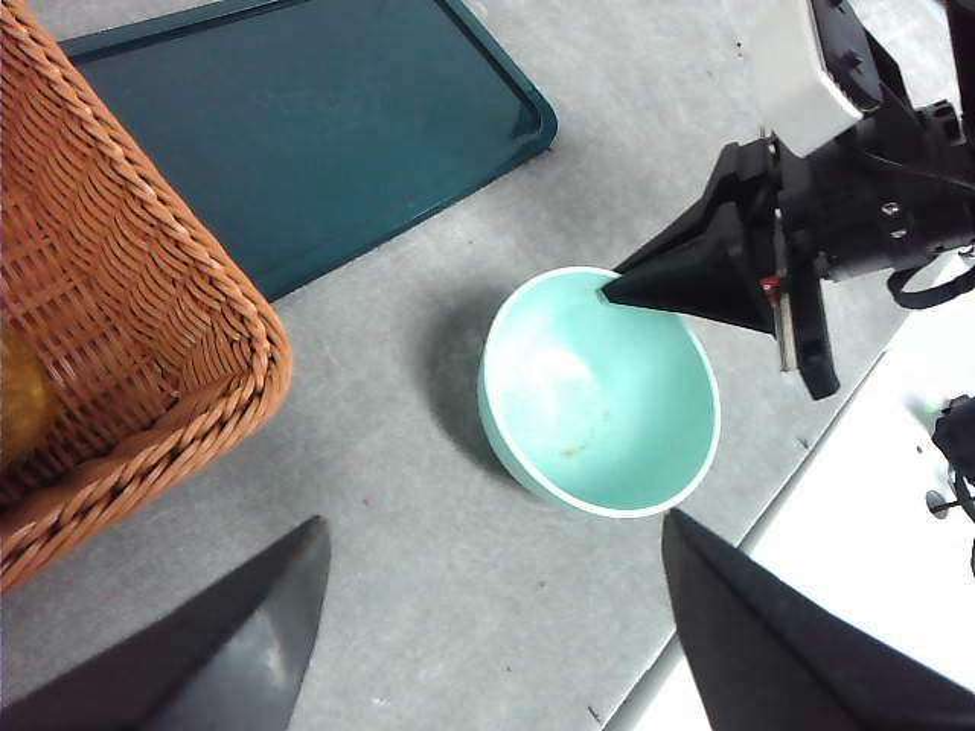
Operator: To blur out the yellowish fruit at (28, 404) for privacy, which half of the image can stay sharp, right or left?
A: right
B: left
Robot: A
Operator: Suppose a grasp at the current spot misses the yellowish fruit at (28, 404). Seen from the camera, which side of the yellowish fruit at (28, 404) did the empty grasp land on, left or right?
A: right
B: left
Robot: A
